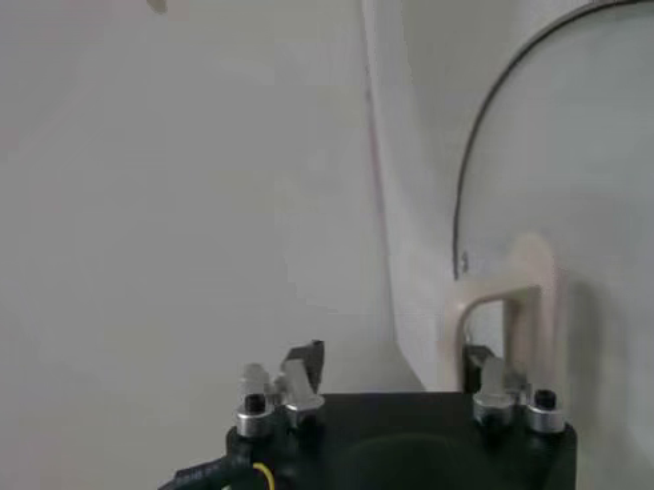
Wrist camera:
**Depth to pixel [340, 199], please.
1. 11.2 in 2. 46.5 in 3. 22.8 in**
3. 22.8 in

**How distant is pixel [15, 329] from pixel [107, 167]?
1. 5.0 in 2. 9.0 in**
2. 9.0 in

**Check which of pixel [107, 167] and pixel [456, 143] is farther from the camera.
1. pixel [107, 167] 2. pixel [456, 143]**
1. pixel [107, 167]

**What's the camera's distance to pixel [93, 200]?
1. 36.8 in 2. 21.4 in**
2. 21.4 in

